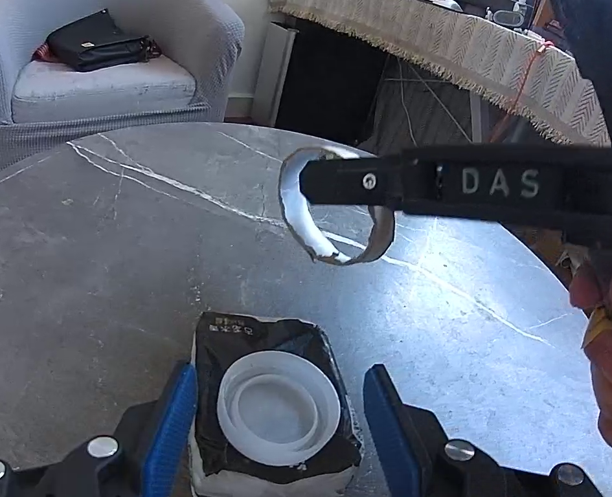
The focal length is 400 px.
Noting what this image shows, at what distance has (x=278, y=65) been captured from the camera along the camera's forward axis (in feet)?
4.670

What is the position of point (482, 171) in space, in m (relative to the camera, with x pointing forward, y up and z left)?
(0.079, 0.017, -0.038)

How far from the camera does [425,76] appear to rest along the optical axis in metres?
1.441

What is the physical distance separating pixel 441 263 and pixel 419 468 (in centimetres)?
20.9

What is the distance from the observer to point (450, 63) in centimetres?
85.3

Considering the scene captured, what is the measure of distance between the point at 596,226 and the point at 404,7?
1109 mm

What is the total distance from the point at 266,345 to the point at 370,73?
5.336 ft

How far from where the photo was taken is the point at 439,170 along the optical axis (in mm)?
88

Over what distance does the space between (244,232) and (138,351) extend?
10.4 cm

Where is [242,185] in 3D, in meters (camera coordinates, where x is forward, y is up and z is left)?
(0.280, 0.045, 0.045)

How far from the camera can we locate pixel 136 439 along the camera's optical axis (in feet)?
0.251

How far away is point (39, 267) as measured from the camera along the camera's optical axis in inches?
6.88

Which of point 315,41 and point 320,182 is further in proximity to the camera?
point 315,41

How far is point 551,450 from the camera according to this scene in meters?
0.162

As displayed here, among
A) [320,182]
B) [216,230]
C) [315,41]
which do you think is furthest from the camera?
[315,41]

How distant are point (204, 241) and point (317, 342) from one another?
10.1 cm

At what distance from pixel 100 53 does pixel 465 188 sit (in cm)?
113.5

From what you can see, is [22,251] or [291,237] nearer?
[22,251]

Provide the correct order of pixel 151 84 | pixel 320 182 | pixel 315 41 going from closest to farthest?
1. pixel 320 182
2. pixel 151 84
3. pixel 315 41

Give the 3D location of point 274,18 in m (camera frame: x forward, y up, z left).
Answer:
(1.464, 0.966, 0.115)

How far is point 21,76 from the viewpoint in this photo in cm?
78.7

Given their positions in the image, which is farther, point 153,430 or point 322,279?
point 322,279

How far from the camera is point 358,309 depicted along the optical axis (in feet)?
0.694
